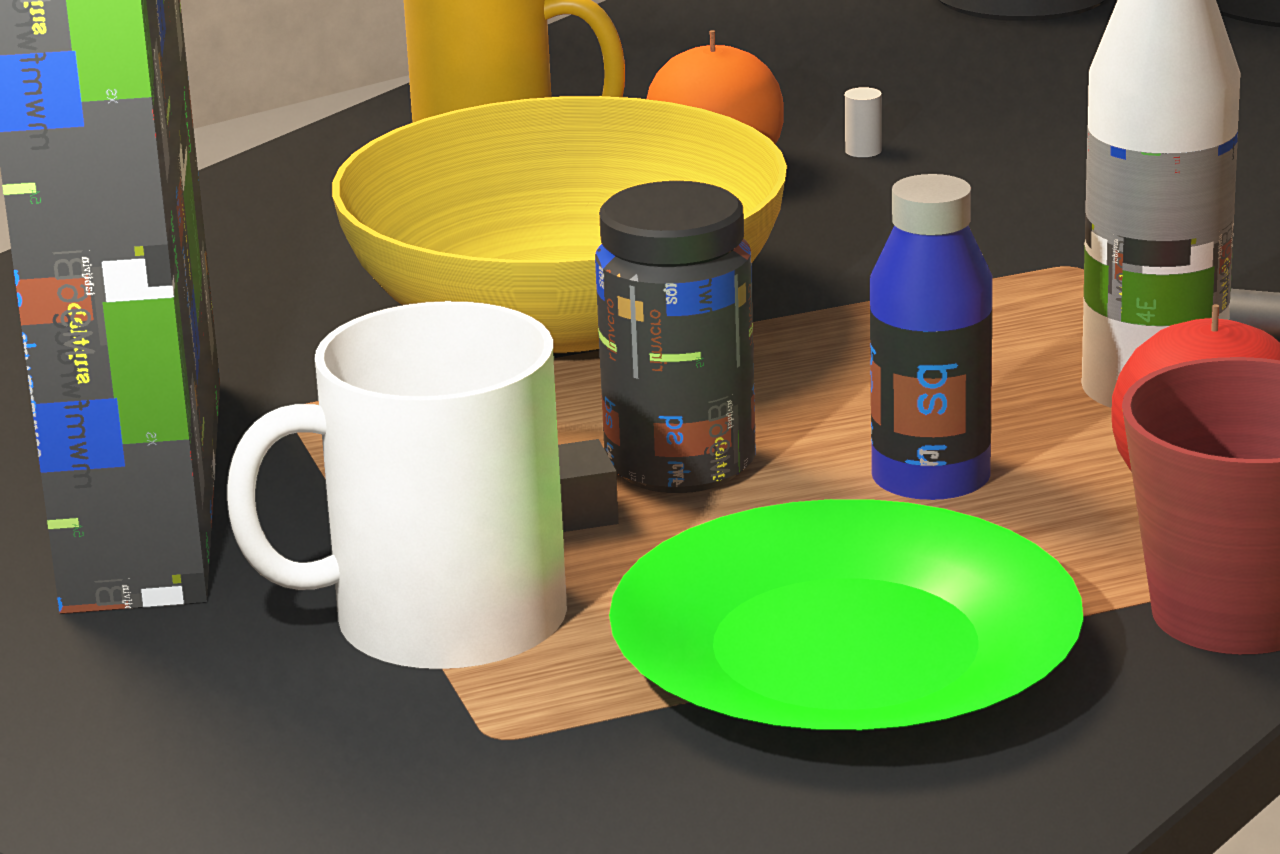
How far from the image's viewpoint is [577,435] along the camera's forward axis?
1327 mm

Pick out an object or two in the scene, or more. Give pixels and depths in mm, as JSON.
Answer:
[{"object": "mug", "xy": [428, 484], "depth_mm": 1126}, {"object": "plate", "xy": [846, 614], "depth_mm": 1175}]

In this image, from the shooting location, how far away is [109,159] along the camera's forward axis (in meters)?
1.130

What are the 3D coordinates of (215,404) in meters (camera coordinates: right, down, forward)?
(-0.177, -0.009, 1.344)

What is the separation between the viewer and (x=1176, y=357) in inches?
47.95

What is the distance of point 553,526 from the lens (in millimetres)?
1165

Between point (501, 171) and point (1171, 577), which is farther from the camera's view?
point (501, 171)

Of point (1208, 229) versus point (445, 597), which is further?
point (1208, 229)

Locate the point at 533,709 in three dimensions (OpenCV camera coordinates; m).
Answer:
(-0.037, 0.099, 1.130)

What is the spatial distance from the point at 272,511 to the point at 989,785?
0.342 metres

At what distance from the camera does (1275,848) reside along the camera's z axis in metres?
2.579

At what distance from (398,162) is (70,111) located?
36.0 centimetres

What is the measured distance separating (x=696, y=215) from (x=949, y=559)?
0.166 m

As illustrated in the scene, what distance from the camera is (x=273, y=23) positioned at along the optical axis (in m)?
4.189

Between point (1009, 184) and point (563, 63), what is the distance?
298 millimetres

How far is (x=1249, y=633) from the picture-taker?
3.741 ft

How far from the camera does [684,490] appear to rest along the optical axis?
127.3 centimetres

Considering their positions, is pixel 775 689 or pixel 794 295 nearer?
pixel 775 689
